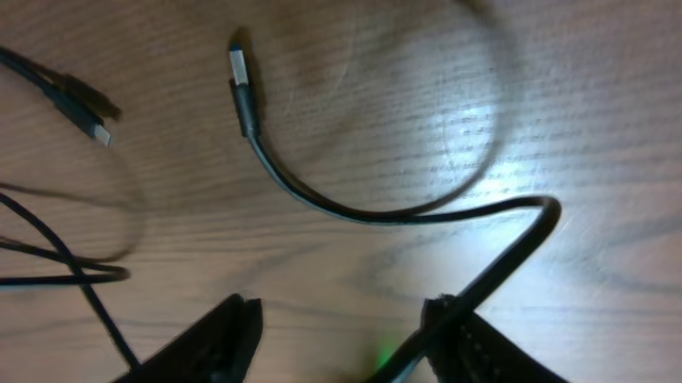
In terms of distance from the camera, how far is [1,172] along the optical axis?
0.195 meters

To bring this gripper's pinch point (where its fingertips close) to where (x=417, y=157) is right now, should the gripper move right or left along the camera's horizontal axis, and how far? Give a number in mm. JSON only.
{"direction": "right", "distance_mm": 32}

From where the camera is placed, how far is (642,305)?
182 mm

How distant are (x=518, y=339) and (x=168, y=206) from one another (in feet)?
0.741

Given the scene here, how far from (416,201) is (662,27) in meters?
0.102

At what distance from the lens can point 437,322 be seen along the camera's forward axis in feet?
0.284

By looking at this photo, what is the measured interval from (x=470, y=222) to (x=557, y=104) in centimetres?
6.4

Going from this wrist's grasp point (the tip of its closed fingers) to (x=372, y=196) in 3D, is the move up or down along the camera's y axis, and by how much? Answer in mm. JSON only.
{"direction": "up", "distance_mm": 32}

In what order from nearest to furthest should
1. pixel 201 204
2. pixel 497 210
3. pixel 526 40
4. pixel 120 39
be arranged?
pixel 526 40 → pixel 120 39 → pixel 497 210 → pixel 201 204

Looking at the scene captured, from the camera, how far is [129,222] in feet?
0.671

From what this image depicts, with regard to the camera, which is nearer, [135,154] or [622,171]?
[622,171]

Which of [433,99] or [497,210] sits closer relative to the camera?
[433,99]

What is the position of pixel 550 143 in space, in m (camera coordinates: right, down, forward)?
(0.081, -0.019, 0.135)

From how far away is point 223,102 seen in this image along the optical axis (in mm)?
146

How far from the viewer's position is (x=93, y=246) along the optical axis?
225mm

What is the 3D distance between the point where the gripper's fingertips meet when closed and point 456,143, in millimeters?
85

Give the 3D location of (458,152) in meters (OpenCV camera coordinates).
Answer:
(0.048, -0.016, 0.144)

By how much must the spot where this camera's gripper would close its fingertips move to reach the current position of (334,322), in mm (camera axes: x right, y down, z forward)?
(-6, 56, 141)

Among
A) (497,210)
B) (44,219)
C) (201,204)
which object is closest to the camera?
(497,210)

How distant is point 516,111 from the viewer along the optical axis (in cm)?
13.0

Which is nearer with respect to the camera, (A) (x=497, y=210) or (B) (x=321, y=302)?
(A) (x=497, y=210)

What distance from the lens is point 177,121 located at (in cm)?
15.6

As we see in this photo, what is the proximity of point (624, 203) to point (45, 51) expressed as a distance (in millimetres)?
254

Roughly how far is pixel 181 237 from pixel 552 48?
0.204 meters

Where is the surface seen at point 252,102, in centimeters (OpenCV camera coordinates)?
(-3.7, -3.6, 14.0)

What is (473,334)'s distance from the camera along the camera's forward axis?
72 mm
